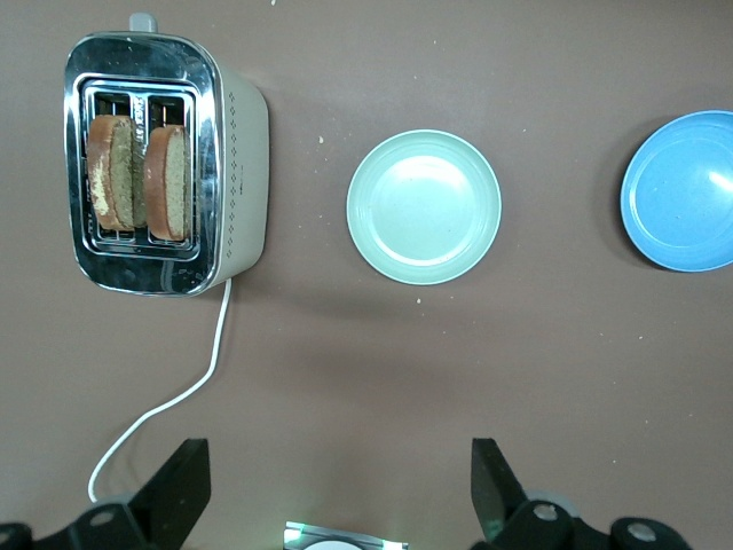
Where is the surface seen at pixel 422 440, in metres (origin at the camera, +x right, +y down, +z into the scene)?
(0.077, 0.240, 0.661)

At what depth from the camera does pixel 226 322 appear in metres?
0.641

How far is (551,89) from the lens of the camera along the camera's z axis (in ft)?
1.834

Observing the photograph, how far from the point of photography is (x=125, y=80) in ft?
1.336

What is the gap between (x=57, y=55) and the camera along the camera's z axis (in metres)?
0.583

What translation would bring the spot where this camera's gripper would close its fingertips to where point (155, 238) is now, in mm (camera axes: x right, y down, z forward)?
(-203, -103, 273)

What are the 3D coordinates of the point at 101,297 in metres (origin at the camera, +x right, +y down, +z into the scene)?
(-0.393, 0.026, 0.644)

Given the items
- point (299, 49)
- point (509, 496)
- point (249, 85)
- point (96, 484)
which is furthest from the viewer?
point (96, 484)

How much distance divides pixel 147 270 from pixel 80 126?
0.487ft

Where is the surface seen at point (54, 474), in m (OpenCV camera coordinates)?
(-0.508, 0.314, 0.708)

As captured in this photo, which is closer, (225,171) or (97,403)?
(225,171)

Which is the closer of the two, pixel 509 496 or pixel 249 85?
pixel 509 496

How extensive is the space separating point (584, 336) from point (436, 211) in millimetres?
273

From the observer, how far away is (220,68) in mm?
424

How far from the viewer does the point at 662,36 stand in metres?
0.540

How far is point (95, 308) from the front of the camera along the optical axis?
64.8 centimetres

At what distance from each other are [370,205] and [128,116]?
0.293 metres

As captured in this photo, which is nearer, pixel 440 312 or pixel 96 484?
pixel 440 312

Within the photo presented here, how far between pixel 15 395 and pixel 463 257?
713 mm

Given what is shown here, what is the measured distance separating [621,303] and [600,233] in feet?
0.337

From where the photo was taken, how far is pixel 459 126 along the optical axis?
1.881ft

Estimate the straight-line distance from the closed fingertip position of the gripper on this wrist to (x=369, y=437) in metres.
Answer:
0.530

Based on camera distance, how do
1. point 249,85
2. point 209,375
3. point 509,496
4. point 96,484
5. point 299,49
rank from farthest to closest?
point 96,484
point 209,375
point 299,49
point 249,85
point 509,496

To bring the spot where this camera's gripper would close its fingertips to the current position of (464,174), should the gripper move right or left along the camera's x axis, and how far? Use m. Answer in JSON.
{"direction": "right", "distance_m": 0.132}

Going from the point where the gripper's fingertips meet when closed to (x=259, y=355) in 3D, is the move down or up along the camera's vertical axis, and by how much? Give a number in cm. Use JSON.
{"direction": "down", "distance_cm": 4.9}

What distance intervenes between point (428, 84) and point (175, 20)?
13.23 inches

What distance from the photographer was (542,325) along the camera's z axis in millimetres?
618
